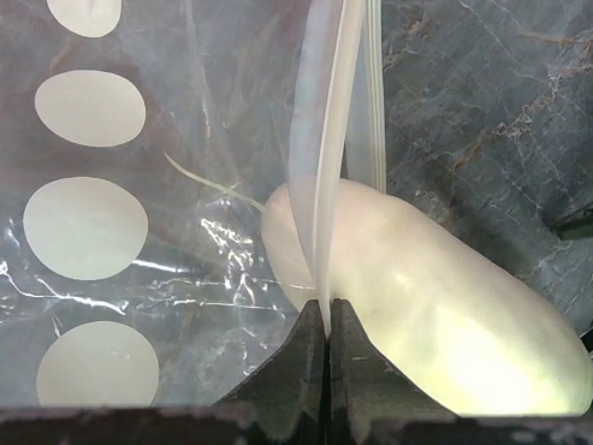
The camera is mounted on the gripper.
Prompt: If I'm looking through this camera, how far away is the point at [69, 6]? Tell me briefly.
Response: Close to 18.6 cm.

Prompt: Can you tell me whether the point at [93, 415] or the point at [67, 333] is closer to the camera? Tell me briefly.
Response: The point at [93, 415].

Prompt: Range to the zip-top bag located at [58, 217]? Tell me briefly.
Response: Around 19.3 cm.

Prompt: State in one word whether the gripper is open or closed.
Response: Closed

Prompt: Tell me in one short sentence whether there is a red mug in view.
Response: No, there is no red mug in view.

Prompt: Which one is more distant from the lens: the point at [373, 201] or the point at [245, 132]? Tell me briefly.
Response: The point at [245, 132] is more distant.

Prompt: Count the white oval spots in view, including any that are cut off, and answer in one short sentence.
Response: There are four white oval spots in view.

